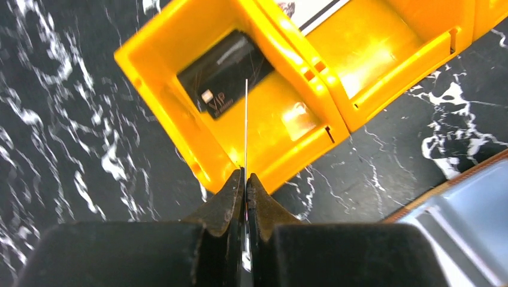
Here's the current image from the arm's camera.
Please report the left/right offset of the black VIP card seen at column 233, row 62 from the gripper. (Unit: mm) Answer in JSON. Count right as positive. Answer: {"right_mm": -14}
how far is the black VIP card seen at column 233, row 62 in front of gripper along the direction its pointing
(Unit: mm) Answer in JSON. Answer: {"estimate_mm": 161}
